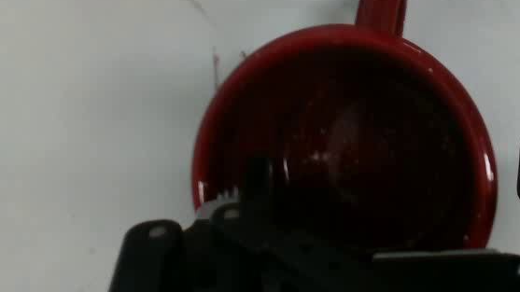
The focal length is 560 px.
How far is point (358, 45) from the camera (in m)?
0.181
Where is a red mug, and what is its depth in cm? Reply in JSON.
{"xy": [374, 139], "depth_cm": 25.4}
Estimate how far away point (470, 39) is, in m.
0.255
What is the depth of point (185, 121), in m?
0.283
